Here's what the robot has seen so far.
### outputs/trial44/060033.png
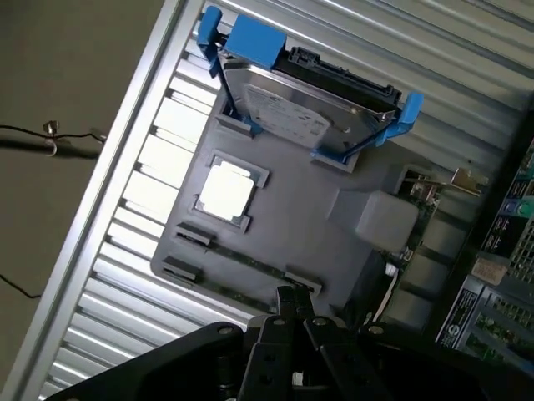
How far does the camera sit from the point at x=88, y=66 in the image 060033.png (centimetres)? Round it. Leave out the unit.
117

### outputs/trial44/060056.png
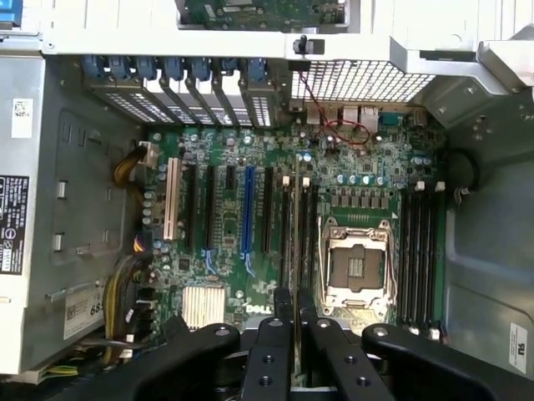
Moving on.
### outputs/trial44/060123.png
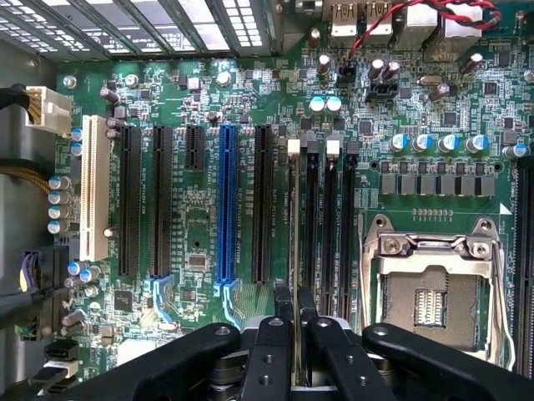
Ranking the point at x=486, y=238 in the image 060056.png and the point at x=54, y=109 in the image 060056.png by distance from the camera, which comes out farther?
point at x=486, y=238 in the image 060056.png

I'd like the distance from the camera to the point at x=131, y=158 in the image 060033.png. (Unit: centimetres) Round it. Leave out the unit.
33

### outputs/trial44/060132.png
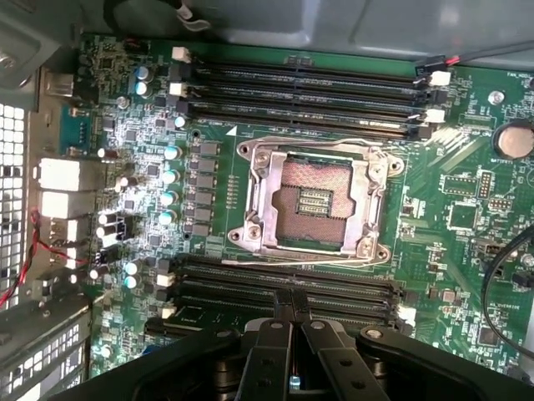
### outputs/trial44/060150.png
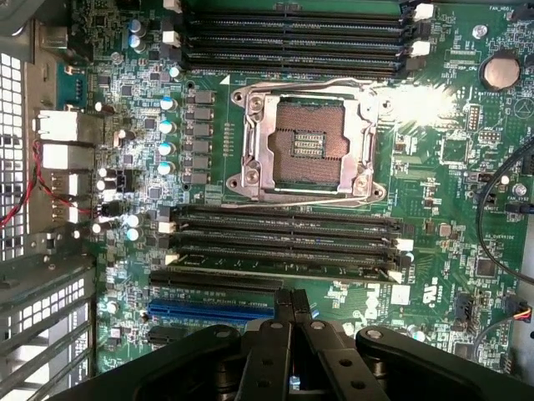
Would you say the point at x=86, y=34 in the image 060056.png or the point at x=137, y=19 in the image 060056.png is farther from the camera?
point at x=137, y=19 in the image 060056.png

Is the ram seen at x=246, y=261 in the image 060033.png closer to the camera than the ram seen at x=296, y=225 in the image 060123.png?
no

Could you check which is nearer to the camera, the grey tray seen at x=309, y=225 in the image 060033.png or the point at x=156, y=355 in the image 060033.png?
point at x=156, y=355 in the image 060033.png

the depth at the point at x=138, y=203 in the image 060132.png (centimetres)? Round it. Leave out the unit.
22

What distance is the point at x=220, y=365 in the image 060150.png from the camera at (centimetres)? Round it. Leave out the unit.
9

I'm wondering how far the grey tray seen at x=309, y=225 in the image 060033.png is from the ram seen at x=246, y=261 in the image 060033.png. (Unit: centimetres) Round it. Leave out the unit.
7

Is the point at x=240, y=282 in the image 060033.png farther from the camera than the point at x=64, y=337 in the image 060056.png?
yes

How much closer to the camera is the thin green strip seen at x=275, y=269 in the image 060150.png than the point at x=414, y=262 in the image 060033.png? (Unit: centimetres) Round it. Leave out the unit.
12

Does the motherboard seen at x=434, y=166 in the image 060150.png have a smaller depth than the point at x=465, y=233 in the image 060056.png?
yes

